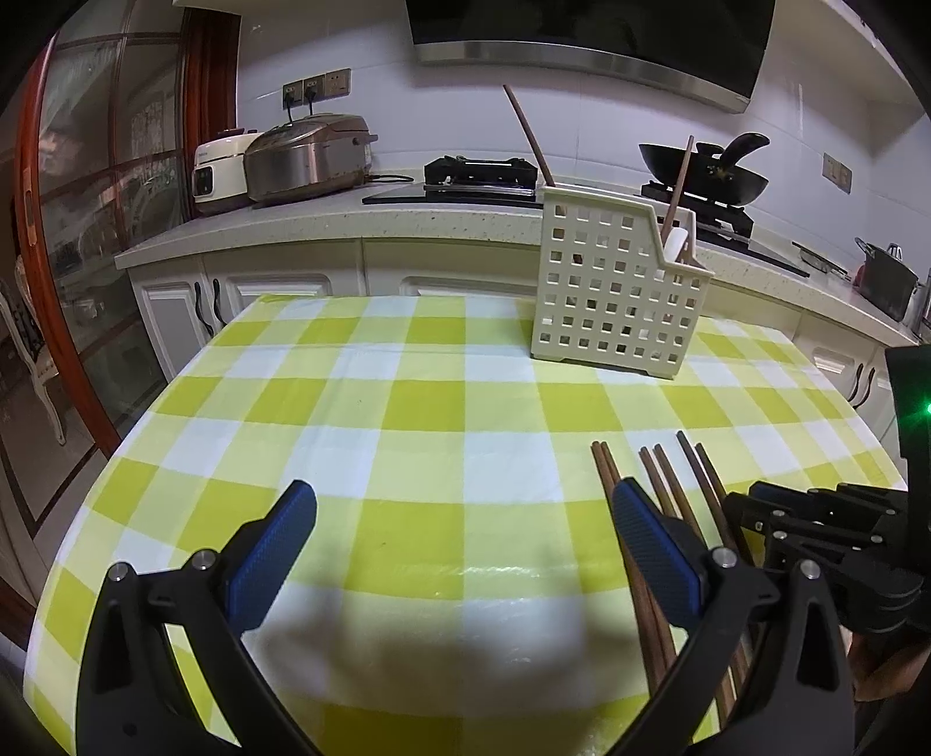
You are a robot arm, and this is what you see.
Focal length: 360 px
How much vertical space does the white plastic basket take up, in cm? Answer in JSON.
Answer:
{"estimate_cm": 14.3}
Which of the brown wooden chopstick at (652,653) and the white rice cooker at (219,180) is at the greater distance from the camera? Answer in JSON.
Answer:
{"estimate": "white rice cooker"}
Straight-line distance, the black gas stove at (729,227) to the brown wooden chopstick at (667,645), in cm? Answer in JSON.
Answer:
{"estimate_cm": 77.1}
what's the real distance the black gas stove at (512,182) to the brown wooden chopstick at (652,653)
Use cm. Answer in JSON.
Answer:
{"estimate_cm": 69.2}
